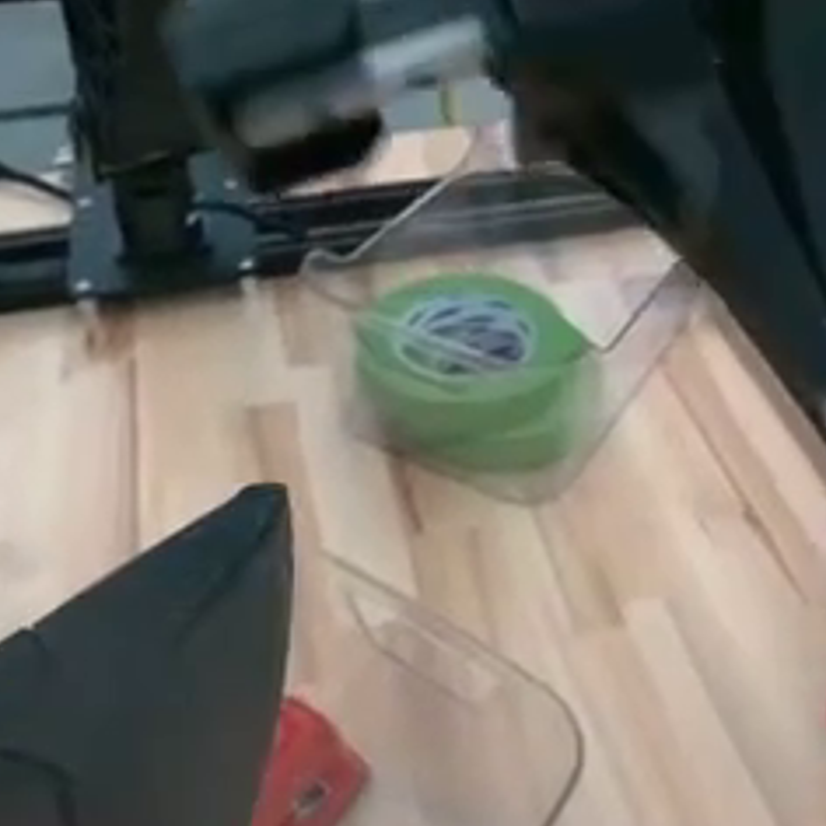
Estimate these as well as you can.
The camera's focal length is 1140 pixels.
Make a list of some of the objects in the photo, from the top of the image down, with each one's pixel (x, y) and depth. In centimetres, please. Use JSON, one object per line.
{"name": "clear plastic container", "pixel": [498, 327], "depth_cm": 66.5}
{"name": "green tape roll", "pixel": [470, 372], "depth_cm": 63.2}

